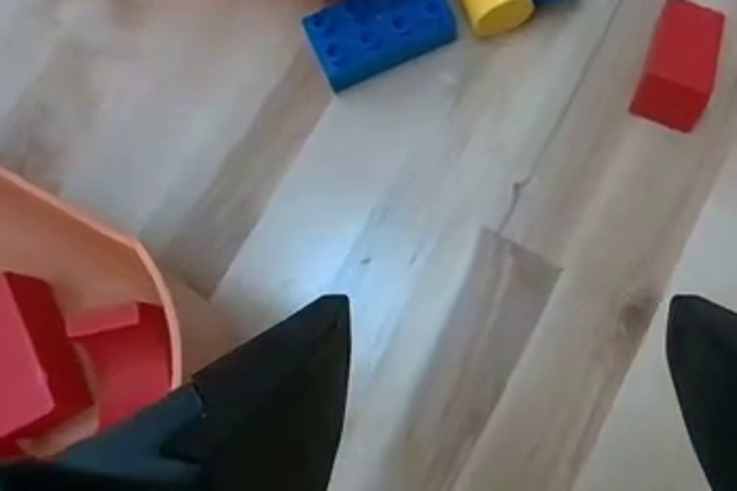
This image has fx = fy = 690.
Q: If the wrist camera were remounted upside down, on which side of the gripper would the red block at 676,85 show up in its photos, right or left?
A. left
B. right
A: A. left
Q: Using column numbers that increase to the right, is the column of the small blue block at 388,22 the smaller number compared with the red block at 676,85?
A. no
B. yes
A: B. yes
